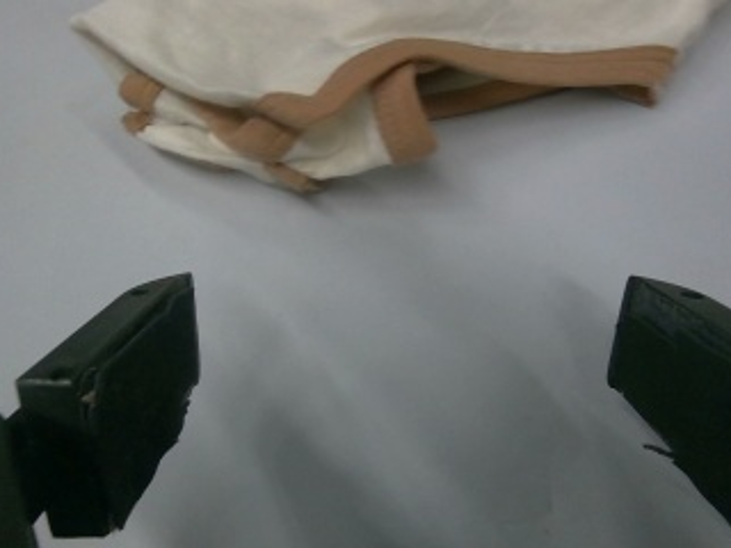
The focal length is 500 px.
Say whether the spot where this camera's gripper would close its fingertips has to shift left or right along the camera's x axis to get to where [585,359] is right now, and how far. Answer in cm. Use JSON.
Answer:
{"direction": "right", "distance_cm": 4.5}

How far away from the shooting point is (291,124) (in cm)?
12.3

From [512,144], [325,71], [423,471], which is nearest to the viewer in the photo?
[423,471]

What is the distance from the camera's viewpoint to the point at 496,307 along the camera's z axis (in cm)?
12.4

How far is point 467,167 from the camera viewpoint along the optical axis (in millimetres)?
146

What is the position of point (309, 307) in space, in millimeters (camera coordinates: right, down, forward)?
(-14, 8, 126)

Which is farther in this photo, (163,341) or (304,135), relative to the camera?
(304,135)

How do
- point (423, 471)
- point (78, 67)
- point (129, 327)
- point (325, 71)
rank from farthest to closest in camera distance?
point (78, 67), point (325, 71), point (423, 471), point (129, 327)

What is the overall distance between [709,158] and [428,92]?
83 mm

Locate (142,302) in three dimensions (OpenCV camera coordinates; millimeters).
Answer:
(-35, 5, 78)

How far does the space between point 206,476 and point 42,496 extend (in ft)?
0.161

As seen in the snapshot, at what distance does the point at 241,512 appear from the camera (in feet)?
0.339

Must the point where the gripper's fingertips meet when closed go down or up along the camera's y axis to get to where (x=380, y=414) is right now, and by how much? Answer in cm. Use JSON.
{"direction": "down", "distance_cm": 2.5}

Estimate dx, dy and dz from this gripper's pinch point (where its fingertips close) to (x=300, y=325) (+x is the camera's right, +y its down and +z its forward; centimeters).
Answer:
(-2.2, 0.6, 1.1)

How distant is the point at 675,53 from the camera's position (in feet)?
0.483

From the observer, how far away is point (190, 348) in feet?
0.283

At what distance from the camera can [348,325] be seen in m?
0.123

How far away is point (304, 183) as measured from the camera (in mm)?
137

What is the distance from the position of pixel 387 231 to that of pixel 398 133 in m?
0.027

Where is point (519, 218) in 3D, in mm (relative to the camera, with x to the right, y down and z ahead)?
(42, -15, 137)

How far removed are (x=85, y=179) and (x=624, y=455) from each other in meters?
0.165

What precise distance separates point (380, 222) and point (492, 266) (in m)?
0.032

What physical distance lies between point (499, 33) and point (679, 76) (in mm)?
64

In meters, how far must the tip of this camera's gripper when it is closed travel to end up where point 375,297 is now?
0.014

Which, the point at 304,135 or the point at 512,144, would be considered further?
the point at 512,144

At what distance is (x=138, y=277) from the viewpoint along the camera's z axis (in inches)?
5.25

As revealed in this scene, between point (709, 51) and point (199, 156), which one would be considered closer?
point (199, 156)
